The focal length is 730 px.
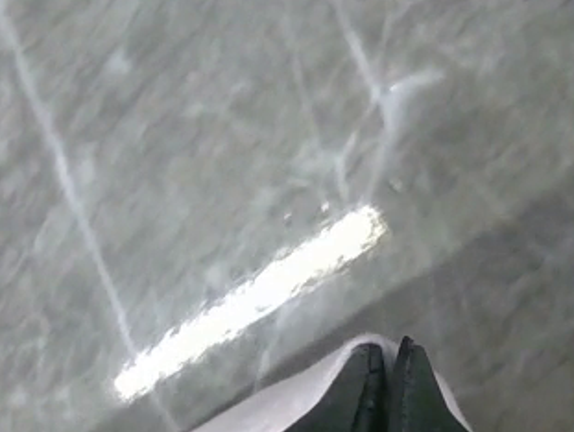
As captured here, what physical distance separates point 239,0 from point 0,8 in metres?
0.088

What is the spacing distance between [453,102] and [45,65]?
144 mm

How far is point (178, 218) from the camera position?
26.6cm

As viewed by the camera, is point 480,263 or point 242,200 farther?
point 242,200

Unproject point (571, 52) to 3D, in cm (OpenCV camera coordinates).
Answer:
(8.6, -5.0, 21.4)

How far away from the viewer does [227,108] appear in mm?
254

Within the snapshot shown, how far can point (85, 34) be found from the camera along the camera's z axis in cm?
26.8

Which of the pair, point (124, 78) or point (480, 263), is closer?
point (480, 263)

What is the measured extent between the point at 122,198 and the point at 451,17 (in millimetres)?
130

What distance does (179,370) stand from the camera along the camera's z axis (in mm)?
274

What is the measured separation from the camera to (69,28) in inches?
10.64

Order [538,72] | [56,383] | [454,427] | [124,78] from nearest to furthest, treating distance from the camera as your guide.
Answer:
1. [454,427]
2. [538,72]
3. [124,78]
4. [56,383]

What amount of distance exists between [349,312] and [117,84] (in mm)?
112

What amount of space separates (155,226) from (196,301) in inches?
1.19

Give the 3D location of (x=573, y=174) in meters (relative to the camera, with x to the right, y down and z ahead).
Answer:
(0.089, -0.013, 0.218)

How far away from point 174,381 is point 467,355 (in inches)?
4.31

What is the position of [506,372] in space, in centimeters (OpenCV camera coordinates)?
(7.3, 5.2, 23.3)

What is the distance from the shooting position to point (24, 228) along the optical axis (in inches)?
11.31

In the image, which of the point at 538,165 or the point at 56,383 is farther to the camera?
the point at 56,383

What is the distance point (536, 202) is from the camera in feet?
0.732

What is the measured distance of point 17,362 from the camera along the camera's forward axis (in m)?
0.297

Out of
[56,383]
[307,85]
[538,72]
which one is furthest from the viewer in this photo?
[56,383]

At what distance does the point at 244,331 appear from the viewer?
0.864 feet
